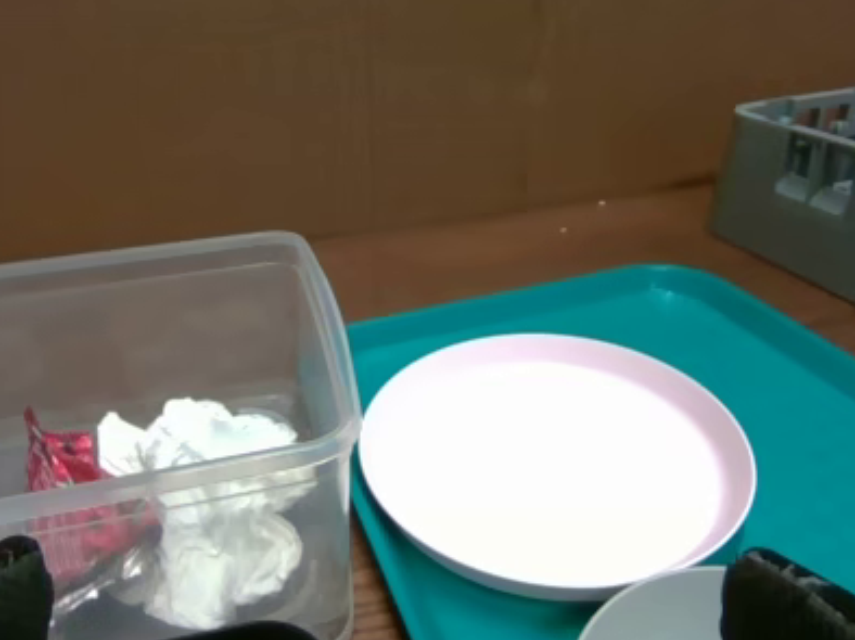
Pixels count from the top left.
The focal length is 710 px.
(1) Along the gripper's axis, how far is the red wrapper ahead of the jaws? [centimetres]
Solution: 10.0 centimeters
(2) Which way is the red wrapper from the gripper, left or right?
Solution: left
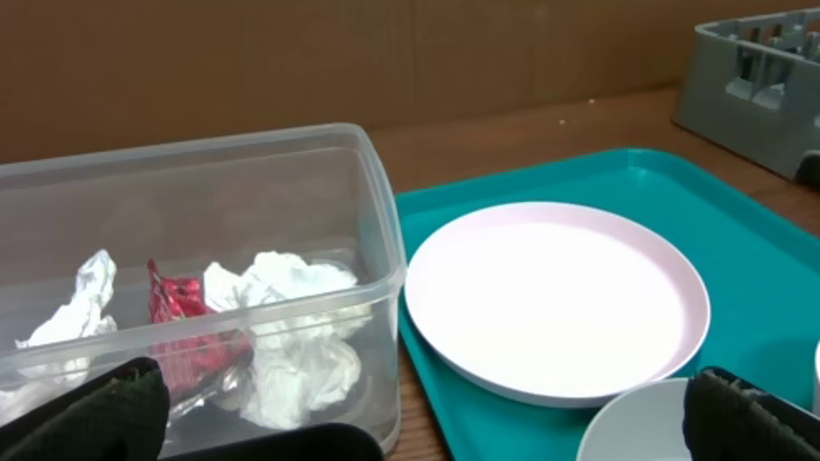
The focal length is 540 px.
(3) Along the gripper's axis, how far is the teal tray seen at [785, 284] ahead of the jaws? [centimetres]
Solution: 23.0 centimeters
(4) Which way is the red wrapper from the gripper, left or right?
Solution: left
